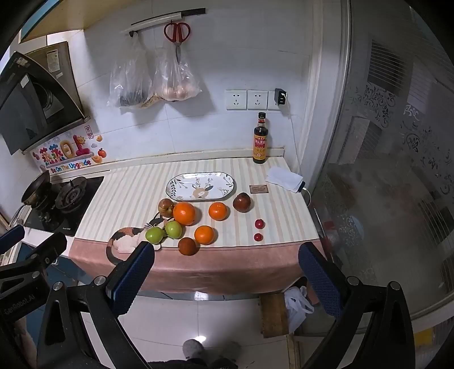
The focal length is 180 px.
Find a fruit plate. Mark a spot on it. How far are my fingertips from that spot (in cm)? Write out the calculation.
Where the fingertips would meet: at (227, 241), depth ≈ 12.9 cm
Fruit plate: at (216, 185), depth ≈ 72.5 cm
Forward = object depth − fingertip depth = 72.5 − 12.9 = 59.6 cm
Right of the fingertips ≈ -4.0 cm
Down from the fingertips ≈ -7.0 cm
Total distance = √(forward² + right² + down²) = √(59.6² + (-4.0)² + (-7.0)²) = 60.1 cm
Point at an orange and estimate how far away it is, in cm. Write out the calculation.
Location: (204, 235)
Edge pixels: (194, 235), (214, 235)
Size in the image = 214 − 194 = 20 px
Physical size ≈ 6.3 cm
Depth = focal length × physical size ÷ size in the image = 180 × 6.3 ÷ 20 = 56.7 cm
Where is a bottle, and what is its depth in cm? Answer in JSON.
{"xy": [260, 131], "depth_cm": 71.8}
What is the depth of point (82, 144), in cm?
73.4
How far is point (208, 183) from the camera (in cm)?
73.6
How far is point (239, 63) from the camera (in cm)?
54.6
